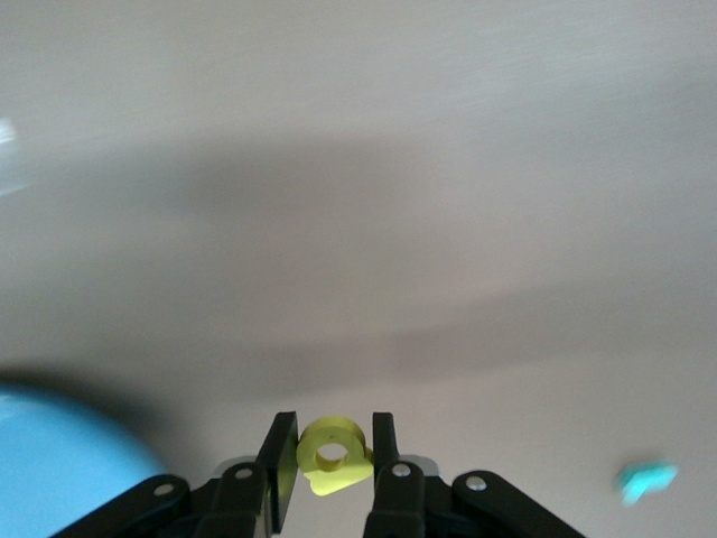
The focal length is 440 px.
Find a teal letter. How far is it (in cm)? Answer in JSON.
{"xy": [646, 480], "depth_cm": 24.6}
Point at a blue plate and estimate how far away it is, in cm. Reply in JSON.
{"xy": [55, 458], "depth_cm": 24.4}
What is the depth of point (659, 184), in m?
0.199
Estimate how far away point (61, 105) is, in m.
0.186
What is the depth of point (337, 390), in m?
0.234
